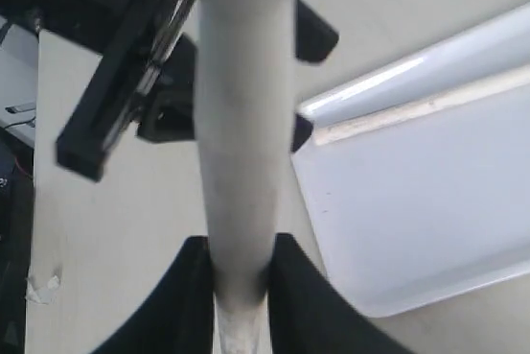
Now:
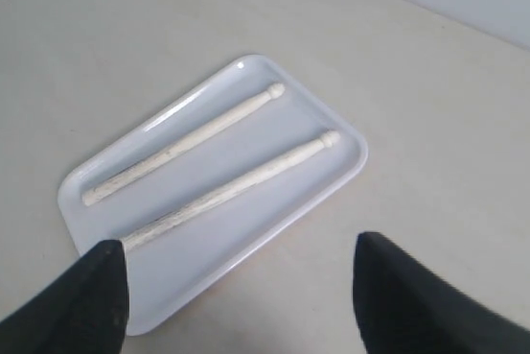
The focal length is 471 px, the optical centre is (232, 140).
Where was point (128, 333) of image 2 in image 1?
[354, 307]
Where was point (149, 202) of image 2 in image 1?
[397, 159]
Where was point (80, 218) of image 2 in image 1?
[307, 156]
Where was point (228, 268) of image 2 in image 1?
[506, 275]
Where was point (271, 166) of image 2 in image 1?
out of view
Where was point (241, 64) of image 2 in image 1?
out of view
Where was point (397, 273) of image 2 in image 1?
on the gripper
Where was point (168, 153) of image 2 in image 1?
[432, 103]
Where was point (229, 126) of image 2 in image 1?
[528, 84]
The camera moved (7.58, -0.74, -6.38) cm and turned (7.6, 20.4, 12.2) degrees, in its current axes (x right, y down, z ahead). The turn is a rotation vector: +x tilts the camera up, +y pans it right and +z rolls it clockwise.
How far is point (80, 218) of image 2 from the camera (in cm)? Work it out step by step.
In image 1: (307, 156)
Lens distortion: small
Without the rotation = (307, 156) rotated by (-7.6, -20.4, -12.2) degrees = (147, 221)
Parallax in x = 147 − 80 = 67 px
Pixels from centre = 147 − 232 = -85 px
Depth = (focal length × move right − pixels from centre × move ahead) / parallax = (471 × 7.58 − (-85) × (-6.38)) / 67 = (3570.18 − 542.3) / 67 = 3027.88 / 67 = 45.2 cm
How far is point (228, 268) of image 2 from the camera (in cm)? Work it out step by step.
In image 1: (506, 275)
Lens distortion: small
Without the rotation = (506, 275) rotated by (-7.6, -20.4, -12.2) degrees = (345, 283)
Parallax in x = 345 − 228 = 117 px
Pixels from centre = 345 − 232 = 113 px
Depth = (focal length × move right − pixels from centre × move ahead) / parallax = (471 × 7.58 − 113 × (-6.38)) / 117 = (3570.18 − (-720.94)) / 117 = 4291.12 / 117 = 36.7 cm
